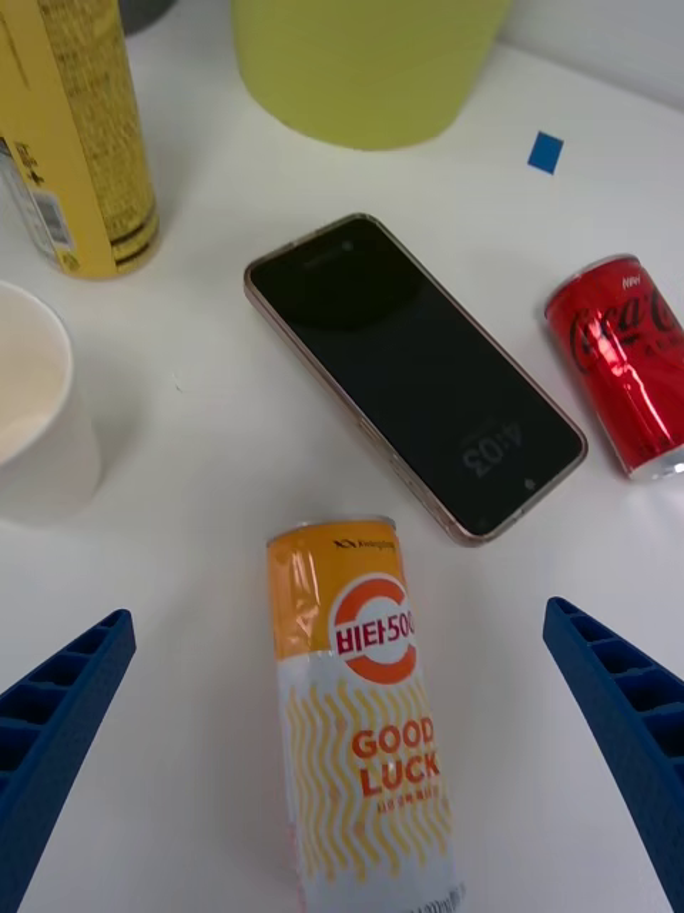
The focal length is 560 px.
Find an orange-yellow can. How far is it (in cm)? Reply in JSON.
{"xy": [359, 701], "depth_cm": 17.6}
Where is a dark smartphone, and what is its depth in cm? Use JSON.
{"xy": [411, 374], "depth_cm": 24.4}
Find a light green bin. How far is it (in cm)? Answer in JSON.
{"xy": [362, 64], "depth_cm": 30.3}
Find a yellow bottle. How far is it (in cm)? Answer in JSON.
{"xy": [86, 137], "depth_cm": 21.4}
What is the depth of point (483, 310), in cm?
31.6
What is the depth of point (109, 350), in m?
0.271
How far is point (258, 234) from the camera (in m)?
0.312
